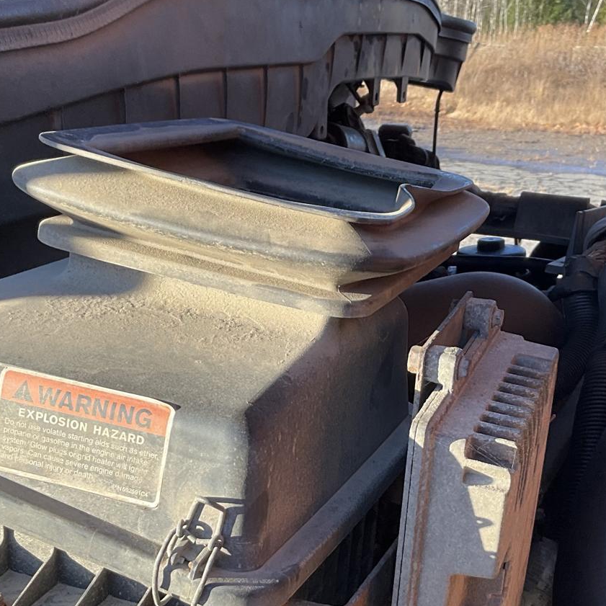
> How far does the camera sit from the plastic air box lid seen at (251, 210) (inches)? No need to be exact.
36
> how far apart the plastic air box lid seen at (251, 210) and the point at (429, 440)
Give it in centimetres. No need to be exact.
16
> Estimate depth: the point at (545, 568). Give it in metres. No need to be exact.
1.16
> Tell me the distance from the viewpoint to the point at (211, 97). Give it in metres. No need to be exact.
1.28
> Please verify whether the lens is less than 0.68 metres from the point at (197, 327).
nope
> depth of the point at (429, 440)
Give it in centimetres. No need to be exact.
90
